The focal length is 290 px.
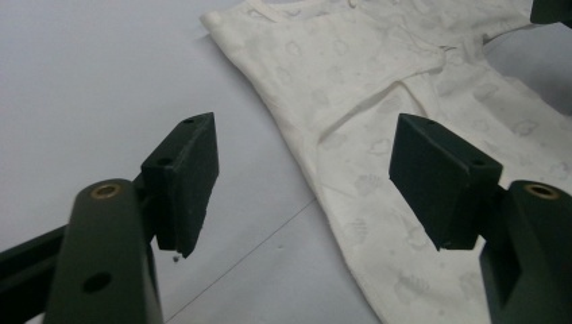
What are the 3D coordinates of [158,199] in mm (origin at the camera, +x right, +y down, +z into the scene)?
(-33, 10, 77)

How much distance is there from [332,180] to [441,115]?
0.373ft

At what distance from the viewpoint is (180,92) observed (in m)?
0.20

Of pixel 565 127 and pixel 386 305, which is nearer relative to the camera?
pixel 386 305

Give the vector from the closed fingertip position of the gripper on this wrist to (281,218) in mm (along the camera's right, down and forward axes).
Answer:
(-7, 37, 65)

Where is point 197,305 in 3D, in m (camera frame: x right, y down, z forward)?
(-0.043, 0.070, 0.142)

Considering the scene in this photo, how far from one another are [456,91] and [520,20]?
0.19 metres

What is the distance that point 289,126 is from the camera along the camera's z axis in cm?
19.9

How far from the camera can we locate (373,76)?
24.2cm

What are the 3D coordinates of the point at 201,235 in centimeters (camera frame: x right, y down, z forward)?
(-4.6, 4.0, 15.9)

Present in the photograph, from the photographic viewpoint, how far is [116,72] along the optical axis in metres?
0.20

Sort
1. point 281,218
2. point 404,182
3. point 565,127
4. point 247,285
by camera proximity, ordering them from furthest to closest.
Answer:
point 565,127 > point 281,218 > point 247,285 > point 404,182

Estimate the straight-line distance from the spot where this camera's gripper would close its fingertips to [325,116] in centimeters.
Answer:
11.2

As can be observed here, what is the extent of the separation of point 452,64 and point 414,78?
0.05 meters

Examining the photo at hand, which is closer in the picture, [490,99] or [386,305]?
[386,305]

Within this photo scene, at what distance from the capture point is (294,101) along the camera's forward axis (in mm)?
213

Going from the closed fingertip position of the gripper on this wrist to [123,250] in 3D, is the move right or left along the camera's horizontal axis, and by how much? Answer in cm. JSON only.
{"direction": "left", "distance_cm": 3.7}

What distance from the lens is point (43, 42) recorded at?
20.3 centimetres

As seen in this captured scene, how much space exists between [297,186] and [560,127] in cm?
22.6

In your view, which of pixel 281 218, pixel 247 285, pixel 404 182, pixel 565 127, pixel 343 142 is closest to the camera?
pixel 404 182

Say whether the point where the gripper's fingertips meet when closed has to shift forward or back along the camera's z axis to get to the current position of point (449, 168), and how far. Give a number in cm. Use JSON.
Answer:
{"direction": "back", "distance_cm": 2.6}

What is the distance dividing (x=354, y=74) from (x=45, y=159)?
0.717 ft

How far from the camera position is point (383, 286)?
16.1 cm

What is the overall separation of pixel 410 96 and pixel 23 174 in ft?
0.83

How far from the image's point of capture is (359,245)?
170mm

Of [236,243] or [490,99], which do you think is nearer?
[236,243]

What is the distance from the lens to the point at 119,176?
16.6 cm
